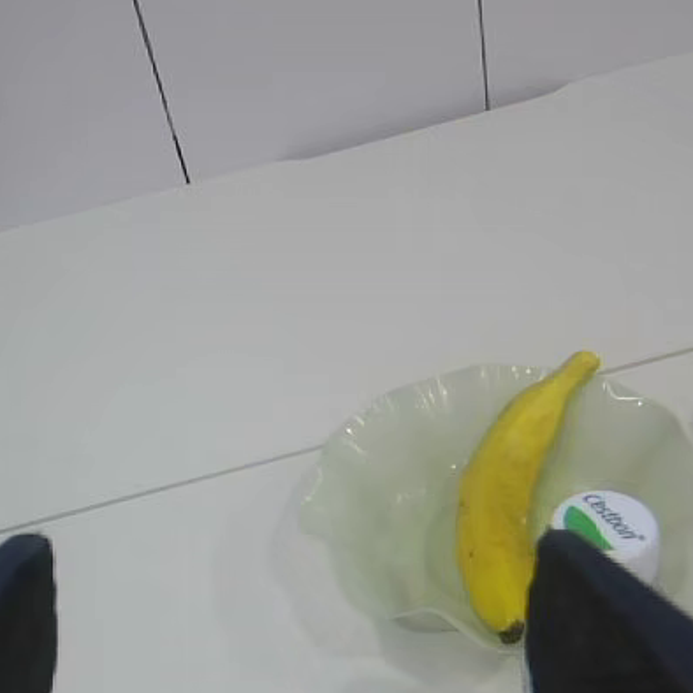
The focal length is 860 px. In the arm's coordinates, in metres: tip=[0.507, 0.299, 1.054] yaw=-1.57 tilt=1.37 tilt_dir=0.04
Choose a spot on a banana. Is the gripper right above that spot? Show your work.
Banana: at (502, 474)
Where the gripper would land: below the picture
Offset right in the picture ≈ 0.085 m
Offset up in the picture ≈ 0.292 m
Picture right, in the arm's axes = (cos(yaw), sin(yaw)) = (cos(-1.57), sin(-1.57)) = (0.001, -1.000)
Picture up, in the arm's axes = (-sin(yaw), cos(yaw)) = (1.000, 0.001)
Move = offset right × picture right + offset up × picture up = 0.085 × (0.001, -1.000) + 0.292 × (1.000, 0.001) = (0.292, -0.085) m
Goal = tip + move = (0.507, 0.299) + (0.292, -0.085) = (0.799, 0.214) m
Length of the move = √(0.292² + (-0.085)²) = 0.304 m
Lined up (within 0.02 m)? 0.304 ≥ 0.02, so no
